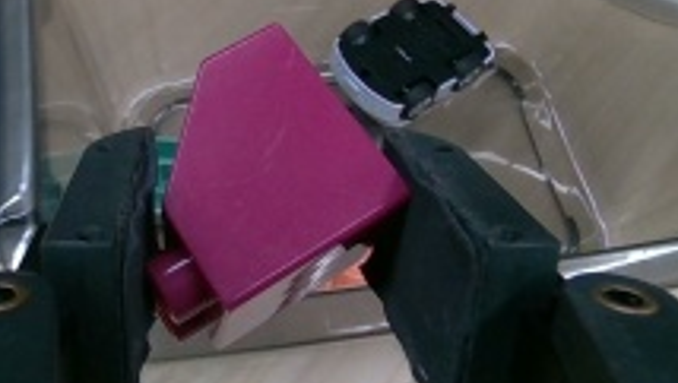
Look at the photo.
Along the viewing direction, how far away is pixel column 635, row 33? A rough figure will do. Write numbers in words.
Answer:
three hundred sixty-one millimetres
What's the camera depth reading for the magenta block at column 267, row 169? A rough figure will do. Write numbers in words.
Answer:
ninety-three millimetres
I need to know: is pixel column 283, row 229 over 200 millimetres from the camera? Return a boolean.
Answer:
false
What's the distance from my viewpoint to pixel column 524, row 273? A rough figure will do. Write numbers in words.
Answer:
seventy-eight millimetres
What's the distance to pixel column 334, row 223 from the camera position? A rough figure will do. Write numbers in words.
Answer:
ninety millimetres
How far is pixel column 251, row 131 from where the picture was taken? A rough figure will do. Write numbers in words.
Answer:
ninety-six millimetres
